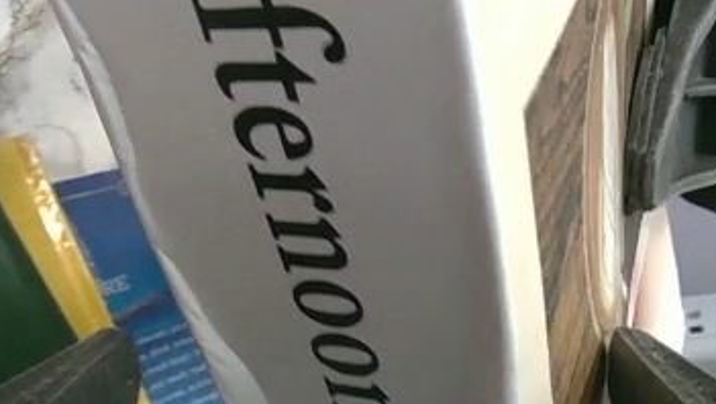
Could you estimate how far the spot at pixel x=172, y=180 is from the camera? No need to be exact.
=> That's 9 centimeters.
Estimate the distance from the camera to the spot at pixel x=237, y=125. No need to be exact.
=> Estimated at 8 centimeters.
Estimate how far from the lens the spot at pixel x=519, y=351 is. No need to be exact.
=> The camera is 9 centimeters from the spot at pixel x=519, y=351.
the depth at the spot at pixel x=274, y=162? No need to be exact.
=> Around 8 centimeters.
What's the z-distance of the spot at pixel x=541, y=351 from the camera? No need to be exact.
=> Approximately 10 centimeters.
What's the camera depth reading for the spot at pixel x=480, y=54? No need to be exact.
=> 7 centimeters, roughly.
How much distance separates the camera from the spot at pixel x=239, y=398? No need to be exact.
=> Its depth is about 11 centimeters.
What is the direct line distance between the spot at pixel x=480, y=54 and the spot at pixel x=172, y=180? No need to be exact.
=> roughly 3 centimeters
